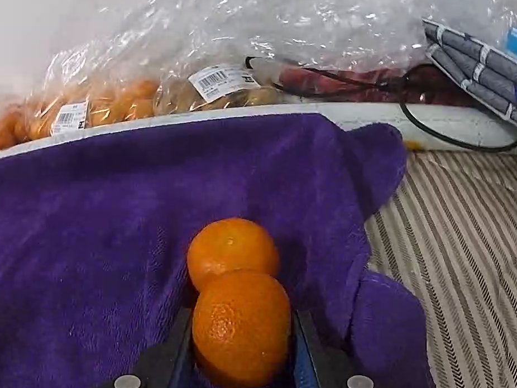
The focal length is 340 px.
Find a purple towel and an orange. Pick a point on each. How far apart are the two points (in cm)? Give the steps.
Purple towel: at (61, 248), depth ~ 19.9 cm
Orange: at (241, 314), depth ~ 9.9 cm
Gap across the image ~ 11.7 cm
Depth gap = 19.9 - 9.9 = 10.0 cm
Total distance = sqrt(gap across the image**2 + depth gap**2) = sqrt(11.7**2 + 10.0**2) = 15.4 cm
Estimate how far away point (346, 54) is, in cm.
23.0
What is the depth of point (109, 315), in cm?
16.0
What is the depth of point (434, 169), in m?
0.22
